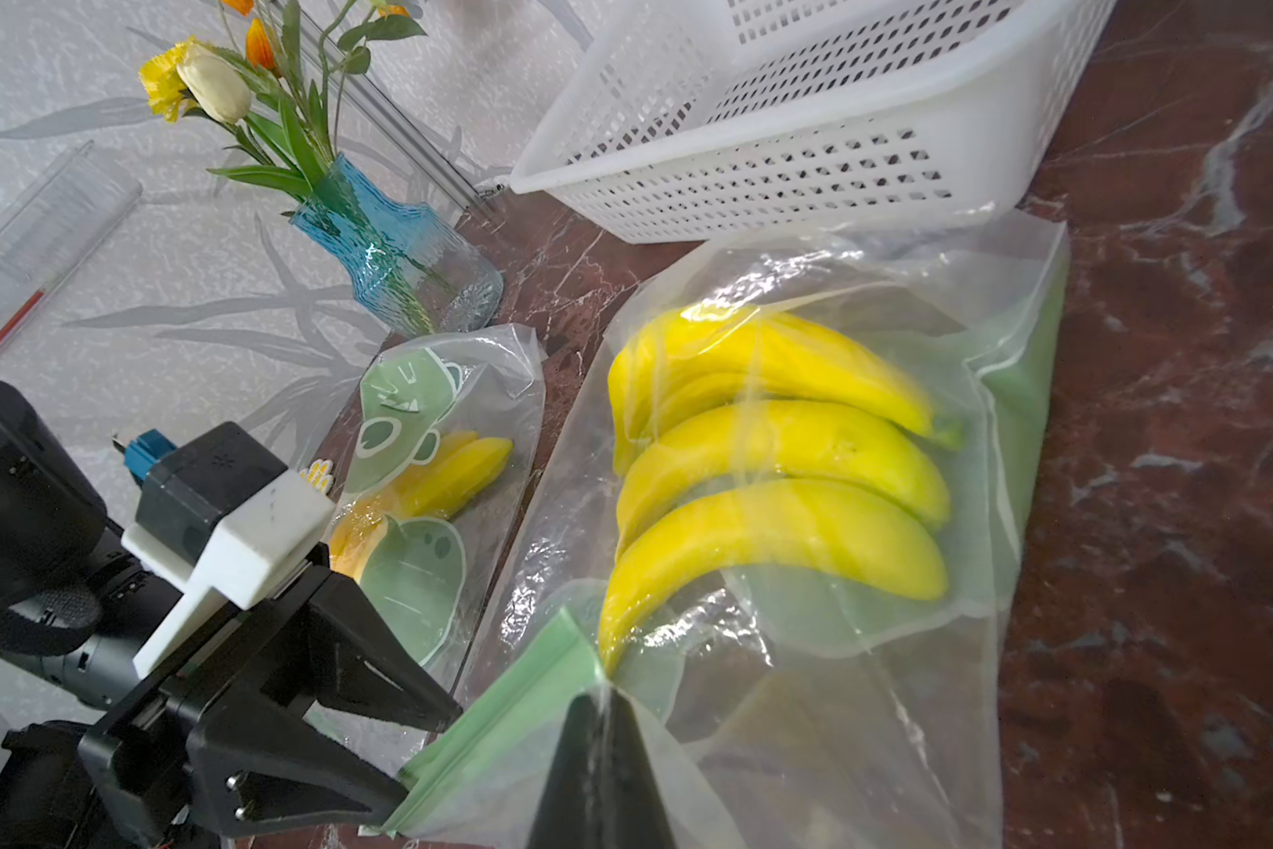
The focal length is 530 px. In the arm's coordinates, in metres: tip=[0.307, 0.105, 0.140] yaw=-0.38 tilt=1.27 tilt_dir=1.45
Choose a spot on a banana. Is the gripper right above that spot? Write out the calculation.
Banana: pixel (856, 537)
Spot straight below the gripper: (859, 809)
Gap right in the image ~ 0.032 m
Gap up in the image ~ 0.066 m
Image right, in the arm's axes = (cos(yaw), sin(yaw)) = (cos(-0.38), sin(-0.38)) = (0.929, -0.371)
Image up, in the arm's axes = (-sin(yaw), cos(yaw)) = (0.371, 0.929)
Move = gap right * image right + gap up * image up = 0.032 * (0.929, -0.371) + 0.066 * (0.371, 0.929) = (0.054, 0.049) m
New position = tip + move = (0.307, 0.105) + (0.054, 0.049) = (0.361, 0.154) m
Length of the move = sqrt(0.054**2 + 0.049**2) = 0.073 m
Lined up (within 0.02 m)? 0.073 >= 0.02, so no
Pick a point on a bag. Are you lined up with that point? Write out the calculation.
Bag: pixel (793, 465)
Spot straight below the gripper: (859, 809)
Gap right in the image ~ 0.020 m, ignoring height (the point only appears left of the landing spot because of the viewpoint)
Gap up in the image ~ 0.096 m
Image right, in the arm's axes = (cos(yaw), sin(yaw)) = (cos(-0.38), sin(-0.38)) = (0.929, -0.371)
Image up, in the arm's axes = (-sin(yaw), cos(yaw)) = (0.371, 0.929)
Move = gap right * image right + gap up * image up = 0.020 * (0.929, -0.371) + 0.096 * (0.371, 0.929) = (0.054, 0.082) m
New position = tip + move = (0.307, 0.105) + (0.054, 0.082) = (0.361, 0.187) m
Length of the move = sqrt(0.054**2 + 0.082**2) = 0.098 m
Lined up (within 0.02 m)? 0.098 >= 0.02, so no
